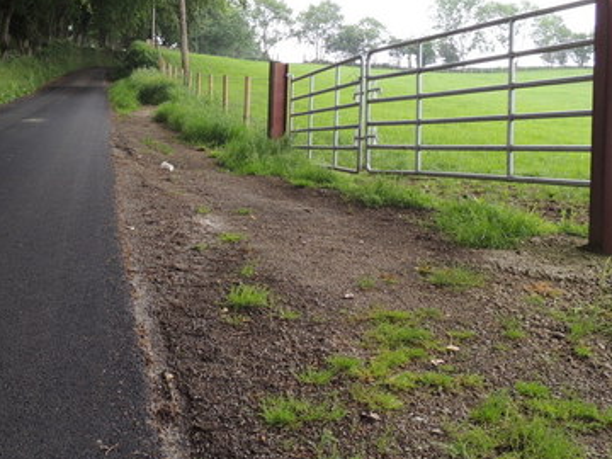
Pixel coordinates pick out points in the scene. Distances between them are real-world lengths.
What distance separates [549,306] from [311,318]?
140 cm

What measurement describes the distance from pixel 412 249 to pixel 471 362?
204 cm

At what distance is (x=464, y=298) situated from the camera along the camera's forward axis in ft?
12.9

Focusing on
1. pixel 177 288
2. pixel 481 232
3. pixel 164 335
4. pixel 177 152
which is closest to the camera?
pixel 164 335

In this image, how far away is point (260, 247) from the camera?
4962 mm

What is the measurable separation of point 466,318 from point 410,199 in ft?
9.89

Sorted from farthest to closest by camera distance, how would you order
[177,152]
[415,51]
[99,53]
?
[99,53] → [177,152] → [415,51]

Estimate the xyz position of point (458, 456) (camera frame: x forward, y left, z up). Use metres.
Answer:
(2.37, -0.53, -0.80)

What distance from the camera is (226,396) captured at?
107 inches

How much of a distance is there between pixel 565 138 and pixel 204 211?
1123 centimetres

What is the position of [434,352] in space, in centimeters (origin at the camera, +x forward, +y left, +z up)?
(318, -62, -59)

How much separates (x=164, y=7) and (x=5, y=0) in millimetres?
7983

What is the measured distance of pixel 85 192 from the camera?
6800mm

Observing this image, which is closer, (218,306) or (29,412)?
(29,412)

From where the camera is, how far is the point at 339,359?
303cm

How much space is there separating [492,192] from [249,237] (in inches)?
152

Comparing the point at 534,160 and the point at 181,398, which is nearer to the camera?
the point at 181,398

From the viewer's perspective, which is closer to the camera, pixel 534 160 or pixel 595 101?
pixel 595 101

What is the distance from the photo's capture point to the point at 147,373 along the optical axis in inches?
113

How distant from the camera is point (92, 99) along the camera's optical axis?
22.1 meters

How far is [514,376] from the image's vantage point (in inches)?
117

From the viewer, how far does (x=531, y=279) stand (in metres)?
4.26

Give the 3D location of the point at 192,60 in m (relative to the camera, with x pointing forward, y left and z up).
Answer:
(49.30, 9.50, 14.22)
